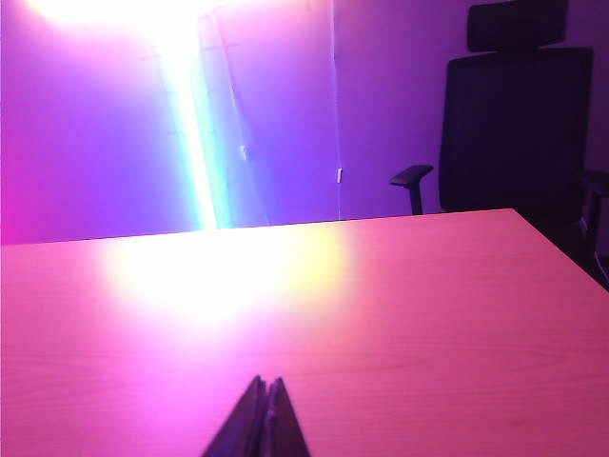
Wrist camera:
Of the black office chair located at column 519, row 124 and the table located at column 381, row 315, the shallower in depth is the table.
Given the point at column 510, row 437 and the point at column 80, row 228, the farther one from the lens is the point at column 80, row 228.
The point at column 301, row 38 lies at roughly 1.7 m from the camera.
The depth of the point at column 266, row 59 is 1.8 m.
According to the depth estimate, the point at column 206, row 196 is 2.0 m from the camera.
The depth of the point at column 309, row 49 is 1.7 m.
